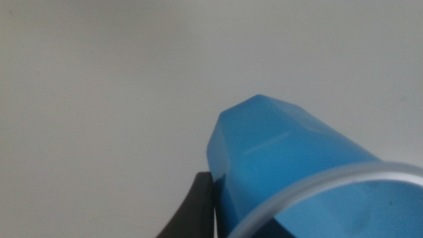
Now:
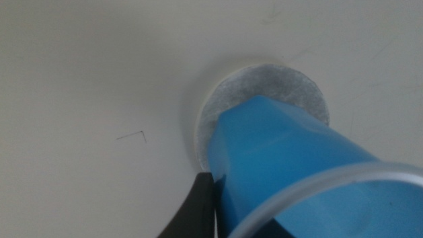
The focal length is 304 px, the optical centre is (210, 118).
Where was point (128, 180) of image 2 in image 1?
out of view
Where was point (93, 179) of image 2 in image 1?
out of view
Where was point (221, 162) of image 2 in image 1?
moved
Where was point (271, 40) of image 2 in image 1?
out of view
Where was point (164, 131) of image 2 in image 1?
out of view
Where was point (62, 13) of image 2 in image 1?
out of view
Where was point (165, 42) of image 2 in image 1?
out of view
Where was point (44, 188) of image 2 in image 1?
out of view
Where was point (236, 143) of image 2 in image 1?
moved
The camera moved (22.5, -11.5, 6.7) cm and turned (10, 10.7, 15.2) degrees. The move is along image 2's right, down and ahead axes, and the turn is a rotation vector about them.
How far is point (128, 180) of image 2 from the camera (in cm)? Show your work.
In image 1: out of view, so can't triangulate
Depth by eye ≈ 19.1 cm
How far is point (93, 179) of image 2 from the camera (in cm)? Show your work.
In image 1: out of view, so can't triangulate
Depth by eye ≈ 18.6 cm
